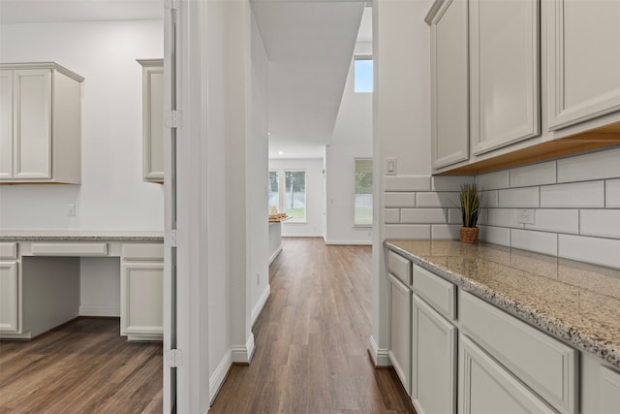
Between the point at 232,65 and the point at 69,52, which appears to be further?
the point at 69,52

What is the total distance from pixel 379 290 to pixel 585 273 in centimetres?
125

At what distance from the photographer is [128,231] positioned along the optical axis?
9.92 ft

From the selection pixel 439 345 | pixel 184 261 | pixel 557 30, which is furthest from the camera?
pixel 184 261

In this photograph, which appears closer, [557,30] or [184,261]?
[557,30]

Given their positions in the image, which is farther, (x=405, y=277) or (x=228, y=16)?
(x=228, y=16)

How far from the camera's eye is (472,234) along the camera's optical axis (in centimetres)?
201

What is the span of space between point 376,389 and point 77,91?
11.9 ft

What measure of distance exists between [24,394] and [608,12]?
321cm

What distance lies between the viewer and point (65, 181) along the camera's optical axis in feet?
9.73

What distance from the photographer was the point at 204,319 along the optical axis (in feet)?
5.56

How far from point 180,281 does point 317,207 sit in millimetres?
9679

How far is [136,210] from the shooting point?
122 inches

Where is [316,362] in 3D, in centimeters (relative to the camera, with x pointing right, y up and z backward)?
(4, -109, -224)

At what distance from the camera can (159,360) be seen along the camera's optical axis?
2326 millimetres

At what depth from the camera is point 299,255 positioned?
7090 mm

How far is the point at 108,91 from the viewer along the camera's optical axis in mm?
3092

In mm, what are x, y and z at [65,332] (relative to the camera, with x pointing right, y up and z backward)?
(-2188, -1118, -2842)

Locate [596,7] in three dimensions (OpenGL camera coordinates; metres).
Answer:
(0.85, 0.59, -0.94)

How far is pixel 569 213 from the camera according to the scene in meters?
1.39

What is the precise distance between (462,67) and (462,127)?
12.8 inches

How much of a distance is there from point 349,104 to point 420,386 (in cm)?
725

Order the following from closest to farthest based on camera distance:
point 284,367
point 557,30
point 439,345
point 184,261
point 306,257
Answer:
point 557,30 < point 439,345 < point 184,261 < point 284,367 < point 306,257
